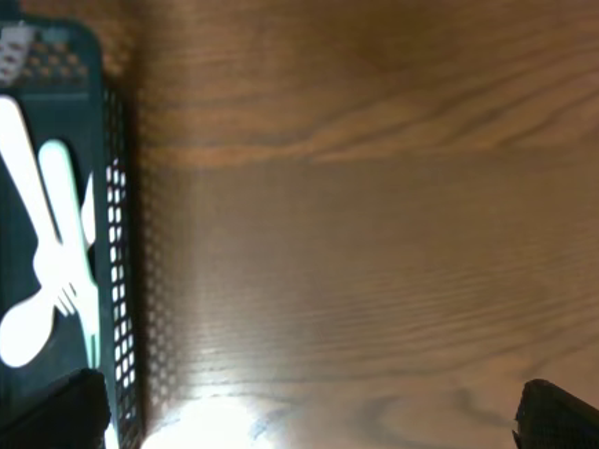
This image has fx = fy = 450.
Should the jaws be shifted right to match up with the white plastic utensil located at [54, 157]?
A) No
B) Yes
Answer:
A)
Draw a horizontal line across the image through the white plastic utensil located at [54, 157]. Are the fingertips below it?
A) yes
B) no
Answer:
A)
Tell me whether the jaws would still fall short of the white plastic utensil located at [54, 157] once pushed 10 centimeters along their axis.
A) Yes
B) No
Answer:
A)
